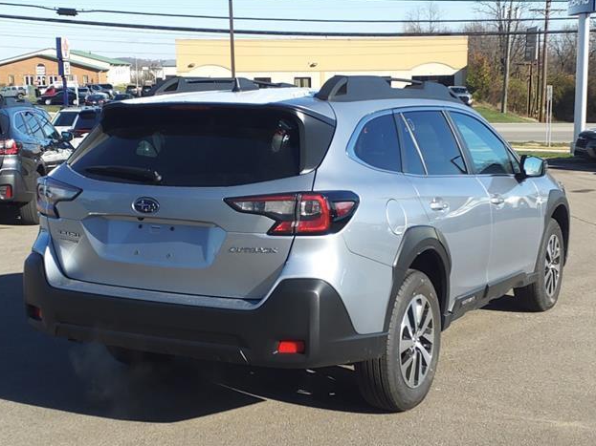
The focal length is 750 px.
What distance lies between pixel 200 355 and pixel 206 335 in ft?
0.40

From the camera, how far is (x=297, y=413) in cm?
445

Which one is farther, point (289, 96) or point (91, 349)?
point (91, 349)

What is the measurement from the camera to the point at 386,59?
61.9 m

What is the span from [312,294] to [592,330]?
334 centimetres

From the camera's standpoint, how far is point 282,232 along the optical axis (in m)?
3.65

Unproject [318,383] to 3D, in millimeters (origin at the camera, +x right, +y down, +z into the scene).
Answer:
(130, 1044, 4897)

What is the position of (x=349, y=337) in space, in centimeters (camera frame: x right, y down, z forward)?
(26, 58, 378)

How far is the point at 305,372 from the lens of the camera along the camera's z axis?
16.7ft

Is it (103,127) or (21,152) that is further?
(21,152)

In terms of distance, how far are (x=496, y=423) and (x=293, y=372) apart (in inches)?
56.3

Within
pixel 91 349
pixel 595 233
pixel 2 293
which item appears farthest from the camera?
pixel 595 233

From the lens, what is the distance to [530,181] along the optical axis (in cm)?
604

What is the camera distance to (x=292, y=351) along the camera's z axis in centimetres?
369

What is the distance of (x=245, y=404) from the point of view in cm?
460

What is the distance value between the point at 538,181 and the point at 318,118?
2.91 meters

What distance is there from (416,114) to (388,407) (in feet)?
6.20

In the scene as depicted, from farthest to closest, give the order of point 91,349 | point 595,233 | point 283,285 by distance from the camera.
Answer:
point 595,233
point 91,349
point 283,285

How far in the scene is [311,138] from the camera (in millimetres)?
3864

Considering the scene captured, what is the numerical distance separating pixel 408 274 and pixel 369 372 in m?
0.59

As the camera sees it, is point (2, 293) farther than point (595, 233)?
No

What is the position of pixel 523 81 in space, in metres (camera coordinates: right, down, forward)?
(18.18, -11.40, 60.75)

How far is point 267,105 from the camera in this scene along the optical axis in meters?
3.92
